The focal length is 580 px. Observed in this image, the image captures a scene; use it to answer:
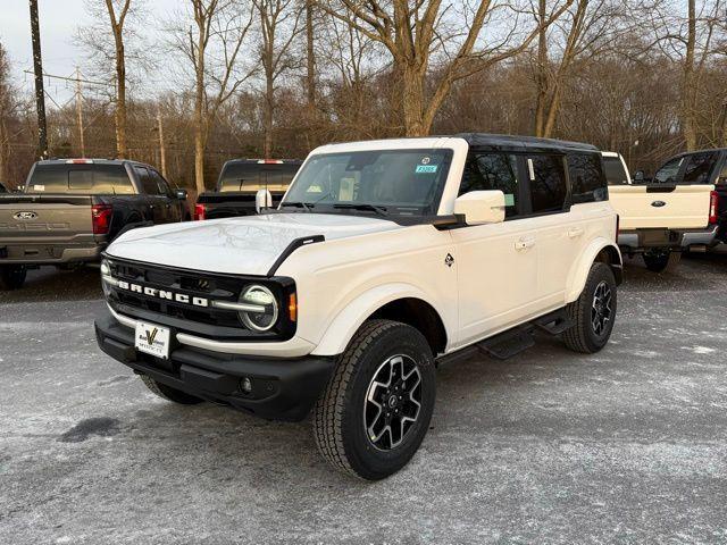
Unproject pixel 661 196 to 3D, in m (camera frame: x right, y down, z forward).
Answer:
(4.10, -1.04, 7.97)

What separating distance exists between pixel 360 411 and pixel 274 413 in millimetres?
435

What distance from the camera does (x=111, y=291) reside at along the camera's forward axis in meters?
3.46

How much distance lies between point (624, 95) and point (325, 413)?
1193 inches

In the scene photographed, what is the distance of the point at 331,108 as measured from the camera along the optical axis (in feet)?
65.5

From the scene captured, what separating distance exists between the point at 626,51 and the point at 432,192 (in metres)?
18.5

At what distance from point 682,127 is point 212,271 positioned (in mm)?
24267

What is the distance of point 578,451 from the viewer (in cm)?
337

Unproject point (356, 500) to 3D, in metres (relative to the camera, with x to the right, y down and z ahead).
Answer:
(-0.04, 1.15, 2.91)

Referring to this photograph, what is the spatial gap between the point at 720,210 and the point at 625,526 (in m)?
8.04

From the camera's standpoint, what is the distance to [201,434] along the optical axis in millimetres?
3676

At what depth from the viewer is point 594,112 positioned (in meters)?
28.9

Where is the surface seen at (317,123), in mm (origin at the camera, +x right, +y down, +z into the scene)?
(-1496, -4856, 18844)

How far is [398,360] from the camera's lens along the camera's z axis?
10.2 feet

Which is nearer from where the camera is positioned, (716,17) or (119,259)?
(119,259)

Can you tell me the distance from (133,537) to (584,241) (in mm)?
4094

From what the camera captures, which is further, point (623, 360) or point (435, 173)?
point (623, 360)

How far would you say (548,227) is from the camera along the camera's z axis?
4477 millimetres

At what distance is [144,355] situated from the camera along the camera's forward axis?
3.18 m

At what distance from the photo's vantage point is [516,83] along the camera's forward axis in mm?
20516

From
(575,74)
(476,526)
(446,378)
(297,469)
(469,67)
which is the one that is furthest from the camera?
(575,74)

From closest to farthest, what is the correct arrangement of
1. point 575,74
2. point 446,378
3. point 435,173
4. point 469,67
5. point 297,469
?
point 297,469 → point 435,173 → point 446,378 → point 469,67 → point 575,74

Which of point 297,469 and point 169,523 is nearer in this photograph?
point 169,523
